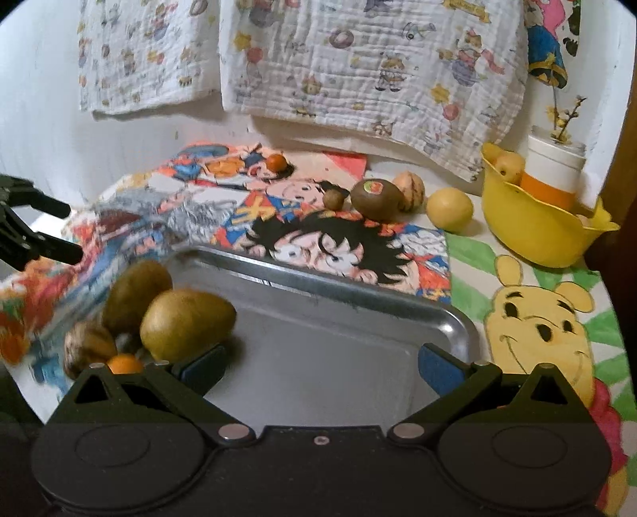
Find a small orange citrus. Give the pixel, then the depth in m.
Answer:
[124,364], 0.164 m

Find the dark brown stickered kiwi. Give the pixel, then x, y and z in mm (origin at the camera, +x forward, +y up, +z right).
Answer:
(376,197), at (339, 90, 64)

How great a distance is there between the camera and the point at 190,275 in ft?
0.919

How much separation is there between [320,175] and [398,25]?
0.273 meters

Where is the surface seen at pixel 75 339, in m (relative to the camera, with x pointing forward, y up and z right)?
(0.154, -0.047, -0.176)

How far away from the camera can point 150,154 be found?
58.9 centimetres

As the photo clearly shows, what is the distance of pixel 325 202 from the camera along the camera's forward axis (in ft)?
1.232

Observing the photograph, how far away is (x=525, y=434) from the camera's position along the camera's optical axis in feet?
0.152

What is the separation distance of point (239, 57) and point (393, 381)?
459mm

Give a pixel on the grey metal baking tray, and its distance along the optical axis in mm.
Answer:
(319, 290), 263 mm

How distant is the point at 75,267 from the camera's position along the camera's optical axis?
27.7cm

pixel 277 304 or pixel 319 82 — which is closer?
pixel 277 304

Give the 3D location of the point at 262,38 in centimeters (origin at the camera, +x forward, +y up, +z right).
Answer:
(33.3, 35.1, -8.8)

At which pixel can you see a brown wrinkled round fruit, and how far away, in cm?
(88, 348), 15.6 cm

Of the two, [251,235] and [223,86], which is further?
[223,86]

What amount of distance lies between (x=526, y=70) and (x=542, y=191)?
195 millimetres

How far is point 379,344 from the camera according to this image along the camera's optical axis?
22.6 centimetres

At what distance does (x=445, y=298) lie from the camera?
0.864 feet

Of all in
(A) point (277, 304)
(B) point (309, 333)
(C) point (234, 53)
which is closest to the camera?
(B) point (309, 333)

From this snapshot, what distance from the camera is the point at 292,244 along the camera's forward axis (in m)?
0.323

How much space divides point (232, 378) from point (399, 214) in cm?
29.3
